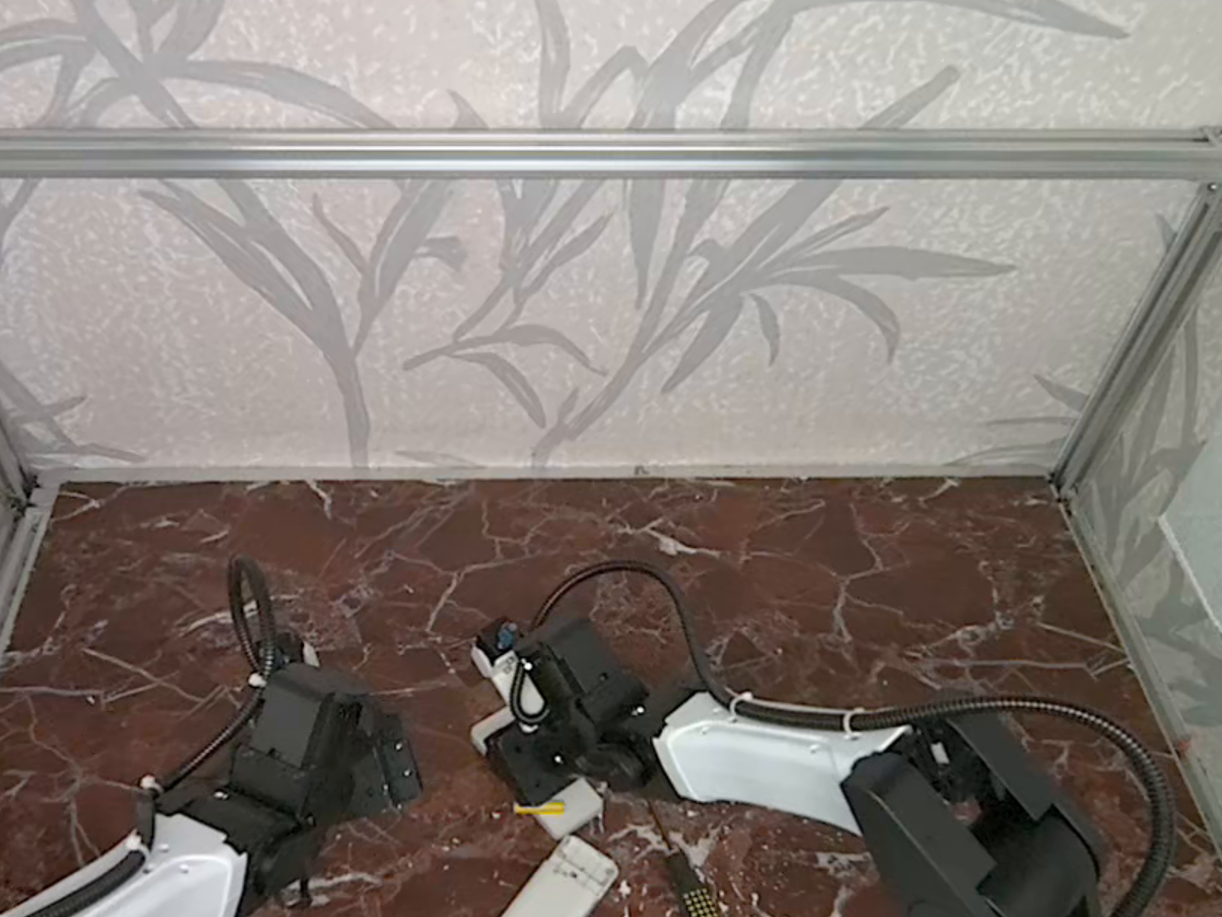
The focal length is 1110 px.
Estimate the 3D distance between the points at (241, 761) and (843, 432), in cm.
83.6
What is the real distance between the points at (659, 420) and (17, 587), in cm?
72.1
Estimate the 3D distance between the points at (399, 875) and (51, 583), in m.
0.505
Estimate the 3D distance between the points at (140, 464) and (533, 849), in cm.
66.4
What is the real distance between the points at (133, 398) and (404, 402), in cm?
29.6
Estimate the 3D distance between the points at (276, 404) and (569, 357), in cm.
32.6
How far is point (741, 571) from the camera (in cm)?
116.8
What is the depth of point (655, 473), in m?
1.277
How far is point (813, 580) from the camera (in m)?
1.167
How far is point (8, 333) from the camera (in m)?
1.136
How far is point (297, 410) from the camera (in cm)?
123.3
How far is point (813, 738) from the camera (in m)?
0.625
